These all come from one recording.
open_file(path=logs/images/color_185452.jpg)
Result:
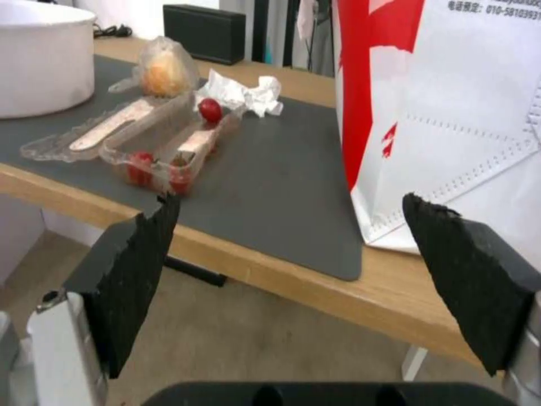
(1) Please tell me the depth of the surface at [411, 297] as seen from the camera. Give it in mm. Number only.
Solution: 231
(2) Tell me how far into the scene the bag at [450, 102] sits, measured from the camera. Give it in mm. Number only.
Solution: 210
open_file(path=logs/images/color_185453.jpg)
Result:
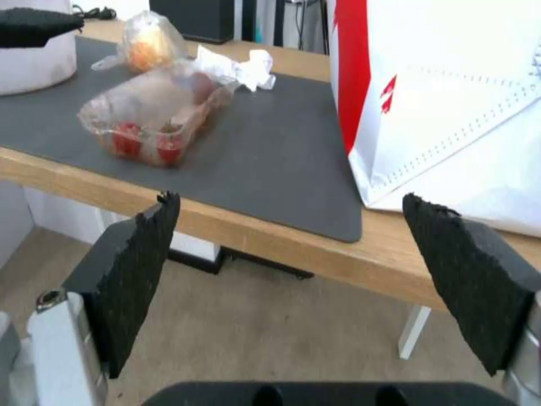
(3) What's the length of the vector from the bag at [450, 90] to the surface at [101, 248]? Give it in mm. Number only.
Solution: 238
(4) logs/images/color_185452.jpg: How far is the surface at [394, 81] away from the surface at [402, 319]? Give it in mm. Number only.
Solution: 144
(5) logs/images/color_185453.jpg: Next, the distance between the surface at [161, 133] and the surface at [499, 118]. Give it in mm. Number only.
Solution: 285
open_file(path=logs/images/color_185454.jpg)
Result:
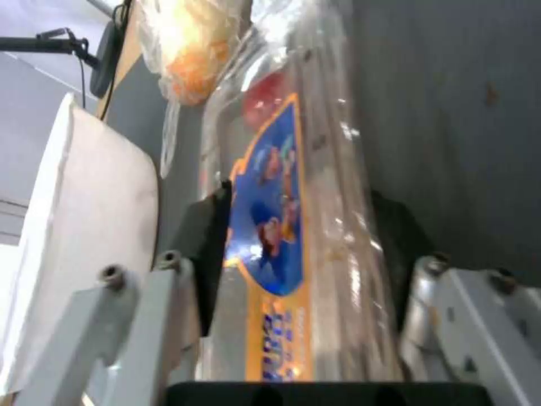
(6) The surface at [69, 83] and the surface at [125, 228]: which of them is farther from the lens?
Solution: surface at [69, 83]
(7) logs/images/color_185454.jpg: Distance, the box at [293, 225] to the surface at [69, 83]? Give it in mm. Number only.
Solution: 1245
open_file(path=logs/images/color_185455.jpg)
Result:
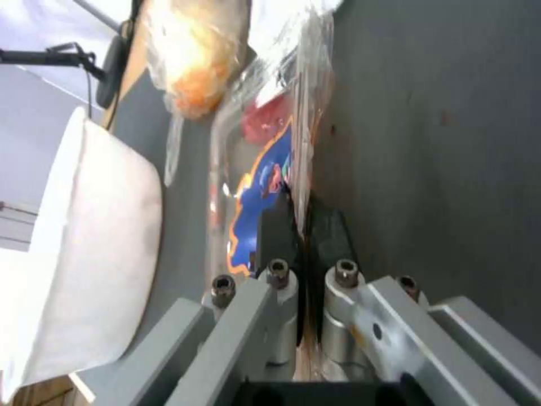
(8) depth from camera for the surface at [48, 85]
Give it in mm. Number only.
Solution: 1026
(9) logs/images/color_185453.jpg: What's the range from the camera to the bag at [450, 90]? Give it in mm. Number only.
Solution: 207
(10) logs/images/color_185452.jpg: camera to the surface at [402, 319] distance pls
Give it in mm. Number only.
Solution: 220
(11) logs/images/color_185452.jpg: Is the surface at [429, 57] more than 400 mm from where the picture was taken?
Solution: no
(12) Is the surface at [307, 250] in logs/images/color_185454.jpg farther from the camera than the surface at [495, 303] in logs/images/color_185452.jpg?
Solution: yes
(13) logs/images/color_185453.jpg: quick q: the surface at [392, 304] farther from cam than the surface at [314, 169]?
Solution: yes
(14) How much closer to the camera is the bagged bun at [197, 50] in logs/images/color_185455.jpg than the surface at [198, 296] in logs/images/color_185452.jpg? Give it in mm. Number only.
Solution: 944
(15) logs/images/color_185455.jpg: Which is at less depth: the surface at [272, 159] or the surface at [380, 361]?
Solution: surface at [380, 361]
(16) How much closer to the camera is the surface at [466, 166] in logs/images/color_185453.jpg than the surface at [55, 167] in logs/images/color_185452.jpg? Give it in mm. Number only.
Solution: 80
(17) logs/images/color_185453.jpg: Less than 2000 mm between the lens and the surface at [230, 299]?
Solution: yes
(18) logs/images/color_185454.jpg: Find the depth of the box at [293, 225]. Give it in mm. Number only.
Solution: 134
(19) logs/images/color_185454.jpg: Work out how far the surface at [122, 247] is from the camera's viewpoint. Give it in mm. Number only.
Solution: 247
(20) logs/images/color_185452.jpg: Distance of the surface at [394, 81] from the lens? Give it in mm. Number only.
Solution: 219
